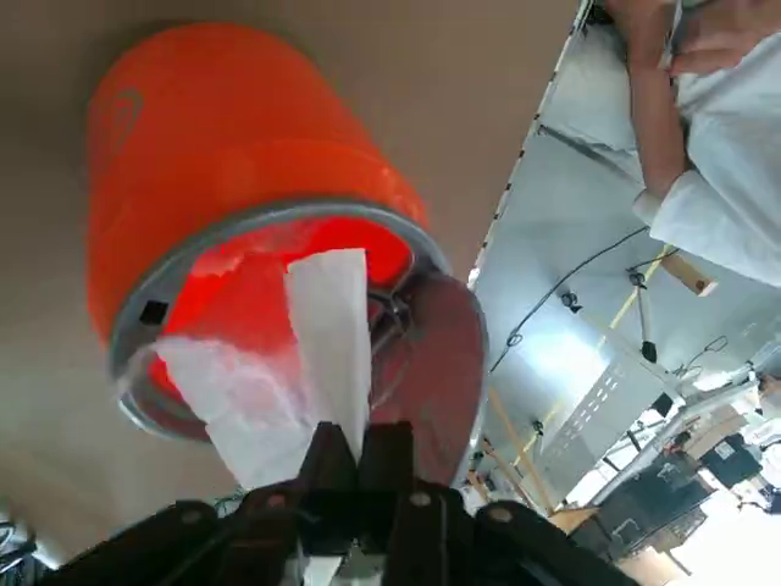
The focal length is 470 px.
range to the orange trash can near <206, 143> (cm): 19.1
